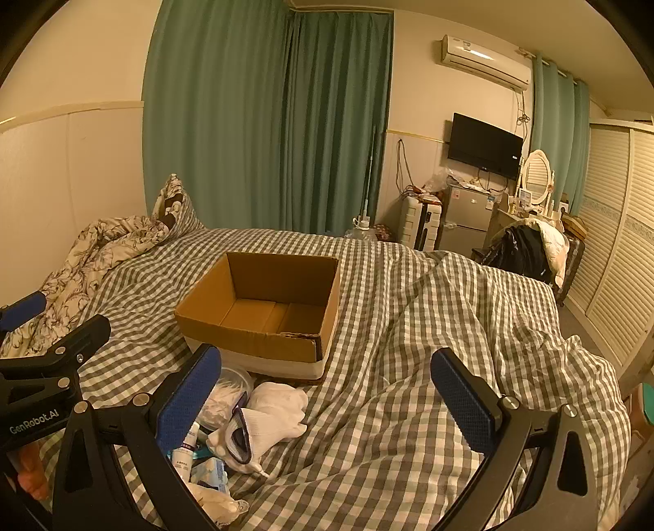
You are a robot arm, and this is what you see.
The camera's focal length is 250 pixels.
Prompt: Range to the socks at pixel (269, 420)? Tell me briefly.
Response: Around 0.22 m.

Prompt: Based on this photo, what's the distance between the socks at pixel (269, 420) and the point at (495, 238)? Tell me briefly.
Response: Roughly 1.60 m.

Prompt: Give the 3D distance separating the point at (366, 104) and the point at (369, 77). Tell me briefly.
Response: Around 0.28 m.

Prompt: How much more remote from the camera is the point at (366, 104) than the point at (479, 316)? Tell me briefly.
Response: The gap is 1.42 m.

Prompt: What's the range from the camera to the point at (507, 99)? Tell me briefly.
Response: Looks like 1.44 m.

Prompt: how far behind the point at (473, 404), depth-wise, is the point at (495, 238)? Tell me briefly.
Response: The point at (495, 238) is farther by 1.25 m.

